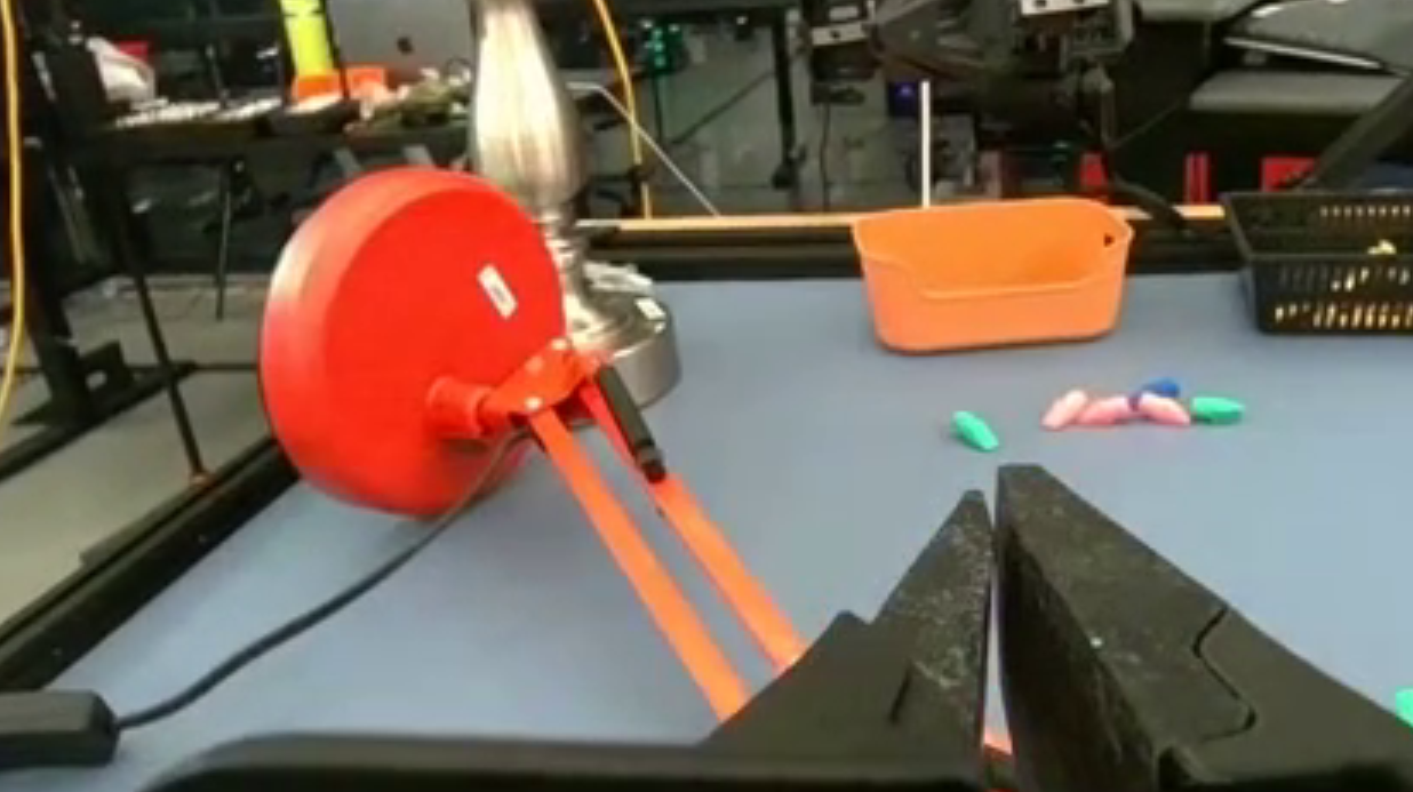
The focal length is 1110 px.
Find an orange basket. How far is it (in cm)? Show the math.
Pixel: (1027, 296)
Edges: (866, 284), (1122, 263)
Apparent size = sqrt((1122 - 866)^2 + (284 - 263)^2) = 257 px
Physical size: about 14.3 cm
Distance = focal length * physical size / apparent size = 1110 * 14.3 / 257 = 61.8 cm
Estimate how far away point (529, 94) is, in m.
0.552
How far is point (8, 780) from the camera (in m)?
0.341
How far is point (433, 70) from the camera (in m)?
2.361
